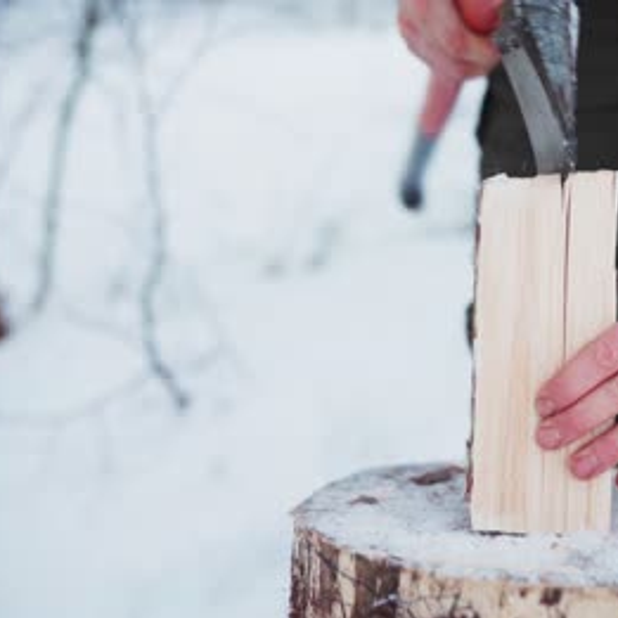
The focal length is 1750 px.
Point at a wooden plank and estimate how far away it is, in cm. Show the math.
Location: (533, 344)
Edge pixels: (519, 529), (552, 178)
Size in the image = sqrt((552 - 519)**2 + (529 - 178)**2) = 353 px
Actual size ~ 24.0 cm
Distance = focal length * actual size / size in the image = 1750 * 24.0 / 353 = 119.0 cm
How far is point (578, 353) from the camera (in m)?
1.174
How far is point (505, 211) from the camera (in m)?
1.186
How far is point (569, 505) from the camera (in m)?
1.207
